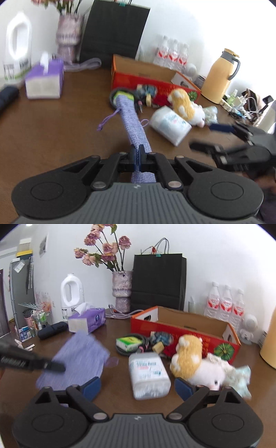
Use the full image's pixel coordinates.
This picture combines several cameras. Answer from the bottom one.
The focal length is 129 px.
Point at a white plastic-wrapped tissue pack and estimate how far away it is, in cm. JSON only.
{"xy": [148, 375], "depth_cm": 20.5}
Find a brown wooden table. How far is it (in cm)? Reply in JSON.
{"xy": [112, 397], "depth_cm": 21.0}
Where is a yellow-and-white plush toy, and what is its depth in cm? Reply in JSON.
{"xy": [191, 360], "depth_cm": 21.7}
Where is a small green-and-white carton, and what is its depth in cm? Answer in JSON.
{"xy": [129, 341], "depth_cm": 33.5}
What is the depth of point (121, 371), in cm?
27.5
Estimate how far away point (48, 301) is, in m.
1.322
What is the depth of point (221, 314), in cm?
46.4
